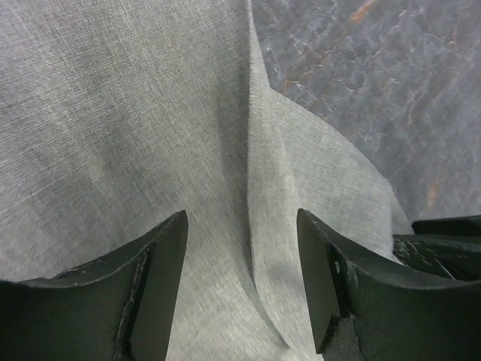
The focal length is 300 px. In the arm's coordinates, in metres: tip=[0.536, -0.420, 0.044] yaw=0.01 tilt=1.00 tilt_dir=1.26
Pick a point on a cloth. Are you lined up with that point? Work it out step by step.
Cloth: pixel (143, 114)
Going straight down, the gripper lands at: (222, 215)
Error right in the image ≈ -0.045 m
Error up in the image ≈ 0.053 m
Image right, in the arm's axes = (cos(yaw), sin(yaw)) = (cos(0.01), sin(0.01)) = (1.000, 0.010)
Image up, in the arm's axes = (-sin(yaw), cos(yaw)) = (-0.010, 1.000)
Move = error right × image right + error up × image up = -0.045 × (1.000, 0.010) + 0.053 × (-0.010, 1.000) = (-0.046, 0.053) m
Target = tip + move = (0.536, -0.420) + (-0.046, 0.053) = (0.490, -0.367) m
Distance to move = √((-0.046)² + 0.053²) = 0.070 m
Lined up (within 0.02 m)? 0.070 ≥ 0.02, so no
